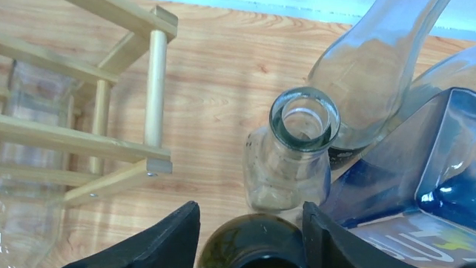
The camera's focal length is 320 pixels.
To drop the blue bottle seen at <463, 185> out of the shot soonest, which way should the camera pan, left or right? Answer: Left.
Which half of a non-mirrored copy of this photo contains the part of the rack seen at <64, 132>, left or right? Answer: Left.
